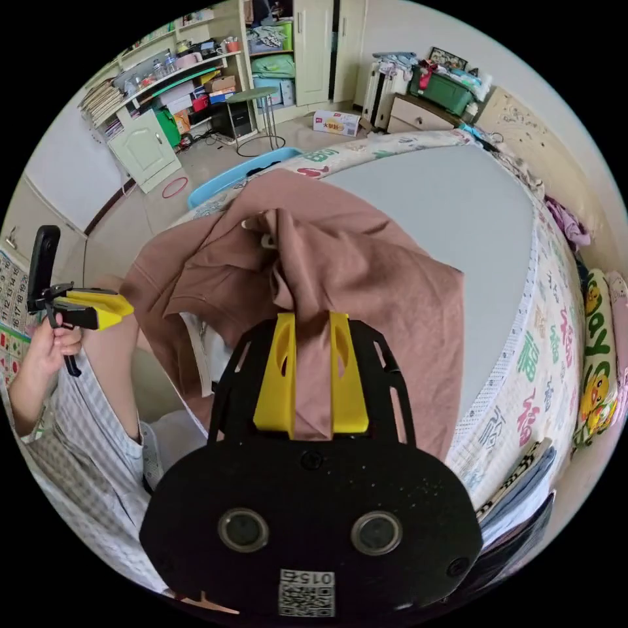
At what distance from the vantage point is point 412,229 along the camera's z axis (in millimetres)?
281

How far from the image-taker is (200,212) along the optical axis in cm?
36.9

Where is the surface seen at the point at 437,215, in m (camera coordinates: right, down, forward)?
(0.250, -0.217, 0.301)

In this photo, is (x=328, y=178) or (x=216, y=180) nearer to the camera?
(x=328, y=178)

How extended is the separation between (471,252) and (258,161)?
128.1cm

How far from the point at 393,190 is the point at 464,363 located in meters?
0.344

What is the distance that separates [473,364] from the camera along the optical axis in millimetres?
240

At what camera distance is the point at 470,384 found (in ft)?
0.767

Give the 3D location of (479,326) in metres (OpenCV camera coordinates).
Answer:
(0.283, 0.011, 0.250)

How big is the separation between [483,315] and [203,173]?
1.984 metres

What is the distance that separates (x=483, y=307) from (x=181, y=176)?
218.8 cm

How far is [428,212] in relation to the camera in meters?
0.299

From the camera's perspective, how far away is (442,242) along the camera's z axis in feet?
0.929

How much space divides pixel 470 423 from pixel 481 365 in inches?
4.03

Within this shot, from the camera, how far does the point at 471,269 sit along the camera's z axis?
0.277 meters

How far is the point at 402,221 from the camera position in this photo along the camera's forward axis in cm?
28.2

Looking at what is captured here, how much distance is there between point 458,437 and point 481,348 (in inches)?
6.16

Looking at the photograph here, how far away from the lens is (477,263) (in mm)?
283

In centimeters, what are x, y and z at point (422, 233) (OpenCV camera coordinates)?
(18.8, -15.5, 28.1)
